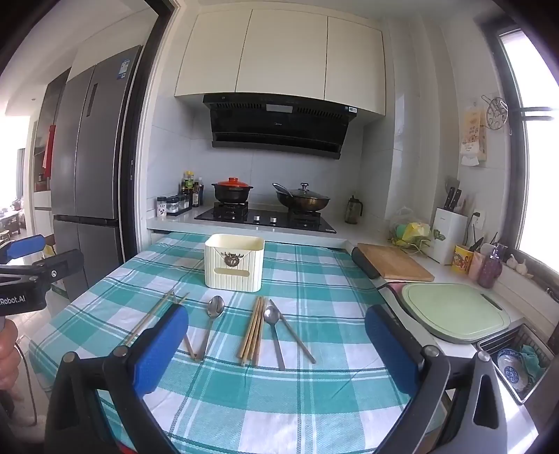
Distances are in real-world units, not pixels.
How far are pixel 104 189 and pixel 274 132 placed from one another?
3.490ft

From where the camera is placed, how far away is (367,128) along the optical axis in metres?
1.243

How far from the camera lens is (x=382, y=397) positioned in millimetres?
260

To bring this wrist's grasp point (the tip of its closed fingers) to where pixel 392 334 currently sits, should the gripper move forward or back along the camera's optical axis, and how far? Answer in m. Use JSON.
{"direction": "back", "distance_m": 0.049}

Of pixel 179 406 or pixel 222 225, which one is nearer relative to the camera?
pixel 179 406

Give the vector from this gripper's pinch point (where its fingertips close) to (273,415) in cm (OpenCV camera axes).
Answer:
(-0.5, 21.5, 10.6)

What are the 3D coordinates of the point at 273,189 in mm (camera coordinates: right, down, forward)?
(-15, -368, 1475)

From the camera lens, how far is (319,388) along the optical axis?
0.951 feet

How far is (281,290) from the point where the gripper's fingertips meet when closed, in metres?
0.482

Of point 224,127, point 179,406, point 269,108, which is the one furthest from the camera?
point 224,127

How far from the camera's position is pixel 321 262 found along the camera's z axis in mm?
834

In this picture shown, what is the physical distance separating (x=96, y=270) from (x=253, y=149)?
133.7 centimetres

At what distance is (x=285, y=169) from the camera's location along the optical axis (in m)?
1.436

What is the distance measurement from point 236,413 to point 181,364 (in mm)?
134

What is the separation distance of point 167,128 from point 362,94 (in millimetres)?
1124

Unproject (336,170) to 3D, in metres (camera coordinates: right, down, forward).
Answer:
(0.433, -0.504, 1.425)

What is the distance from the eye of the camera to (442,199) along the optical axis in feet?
2.686

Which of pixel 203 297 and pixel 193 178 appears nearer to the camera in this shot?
pixel 203 297

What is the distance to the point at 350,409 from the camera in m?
0.244

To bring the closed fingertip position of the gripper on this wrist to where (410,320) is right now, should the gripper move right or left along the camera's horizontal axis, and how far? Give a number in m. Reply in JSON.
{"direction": "right", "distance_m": 0.308}

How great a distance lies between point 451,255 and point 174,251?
1.199 metres

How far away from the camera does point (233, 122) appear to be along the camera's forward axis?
3.883 ft

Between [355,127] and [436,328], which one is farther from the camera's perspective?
[355,127]

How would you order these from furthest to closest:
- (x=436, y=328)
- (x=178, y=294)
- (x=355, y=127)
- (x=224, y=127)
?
(x=355, y=127) > (x=224, y=127) > (x=178, y=294) > (x=436, y=328)

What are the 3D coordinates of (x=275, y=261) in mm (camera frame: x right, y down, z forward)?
(-1, 74, 796)

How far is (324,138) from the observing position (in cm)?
123.1

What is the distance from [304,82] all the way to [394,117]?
522mm
